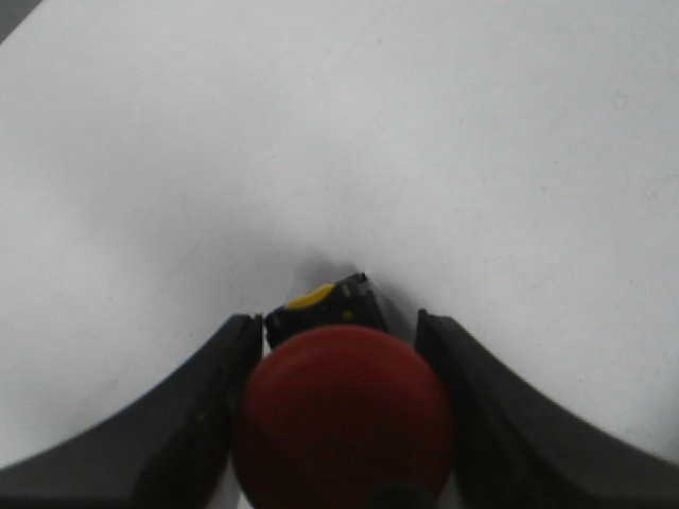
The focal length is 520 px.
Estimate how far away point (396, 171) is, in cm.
16.5
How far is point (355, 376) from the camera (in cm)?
9.2
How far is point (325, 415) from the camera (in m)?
0.09
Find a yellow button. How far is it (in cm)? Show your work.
Pixel: (319, 294)
Endpoints: (285, 309), (333, 287)
Size in pixels = sqrt((333 - 285)^2 + (309 - 287)^2) = 53 px
True size: about 1.3 cm
Depth = focal length * true size / size in pixels = 520 * 1.3 / 53 = 12.8 cm
